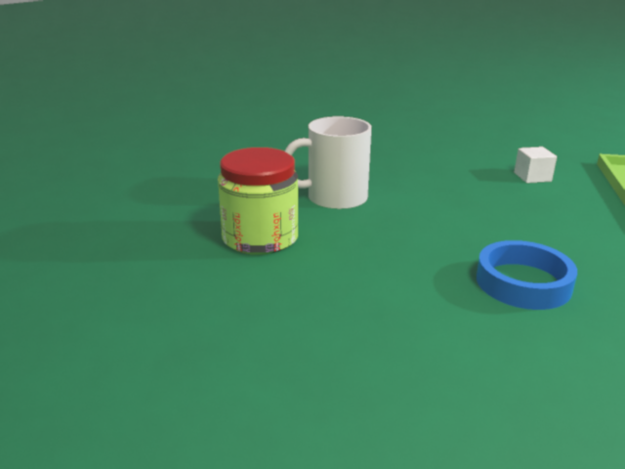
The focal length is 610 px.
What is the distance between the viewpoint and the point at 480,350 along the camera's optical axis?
1.728ft

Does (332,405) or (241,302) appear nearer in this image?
(332,405)

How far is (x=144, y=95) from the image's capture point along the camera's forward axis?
4.051 feet

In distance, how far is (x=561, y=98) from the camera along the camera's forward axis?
1.24 metres

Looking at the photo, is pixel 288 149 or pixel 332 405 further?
pixel 288 149

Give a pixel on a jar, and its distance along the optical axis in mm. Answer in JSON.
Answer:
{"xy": [258, 200], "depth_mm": 632}

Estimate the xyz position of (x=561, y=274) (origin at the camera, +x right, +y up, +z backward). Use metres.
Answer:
(0.253, -0.040, -0.621)

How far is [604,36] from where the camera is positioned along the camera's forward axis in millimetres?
1851

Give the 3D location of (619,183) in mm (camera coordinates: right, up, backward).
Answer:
(410, 68, -814)

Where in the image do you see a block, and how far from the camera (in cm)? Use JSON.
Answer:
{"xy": [535, 164], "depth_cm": 83.8}

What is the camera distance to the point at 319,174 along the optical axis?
2.500 feet

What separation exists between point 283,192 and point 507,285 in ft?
0.79

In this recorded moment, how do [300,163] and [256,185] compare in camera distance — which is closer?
[256,185]

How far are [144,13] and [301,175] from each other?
1616 mm

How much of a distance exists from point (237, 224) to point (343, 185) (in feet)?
0.55

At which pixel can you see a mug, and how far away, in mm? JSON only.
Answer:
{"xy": [337, 161], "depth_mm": 745}

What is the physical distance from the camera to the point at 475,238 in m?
0.70

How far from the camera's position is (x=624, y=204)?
2.590 ft

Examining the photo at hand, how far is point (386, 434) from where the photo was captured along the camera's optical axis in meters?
0.44

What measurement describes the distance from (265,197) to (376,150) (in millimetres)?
373
